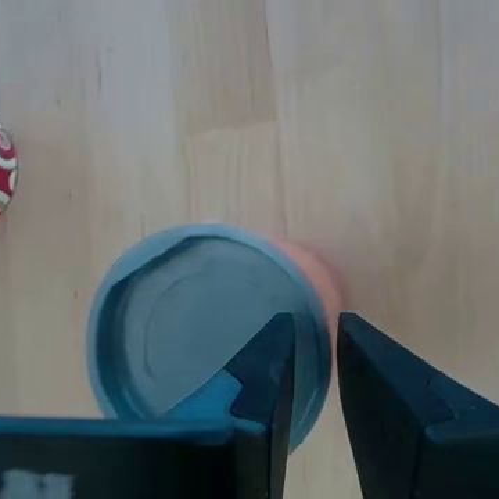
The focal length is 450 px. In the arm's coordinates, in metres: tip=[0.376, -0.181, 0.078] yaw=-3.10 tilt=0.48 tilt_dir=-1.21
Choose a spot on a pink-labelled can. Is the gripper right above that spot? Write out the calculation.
Pink-labelled can: pixel (198, 326)
Going straight down, the gripper lands at: (312, 332)
Error right in the image ≈ -0.031 m
Error up in the image ≈ 0.001 m
Image right, in the arm's axes = (cos(yaw), sin(yaw)) = (cos(-3.10), sin(-3.10)) = (-0.999, -0.042)
Image up, in the arm's axes = (-sin(yaw), cos(yaw)) = (0.042, -0.999)
Move = error right × image right + error up × image up = -0.031 × (-0.999, -0.042) + 0.001 × (0.042, -0.999) = (0.031, 0.000) m
Goal = tip + move = (0.376, -0.181) + (0.031, 0.000) = (0.407, -0.181) m
Distance to move = √(0.031² + 0.000²) = 0.031 m
Lined up (within 0.02 m)? 0.031 ≥ 0.02, so no
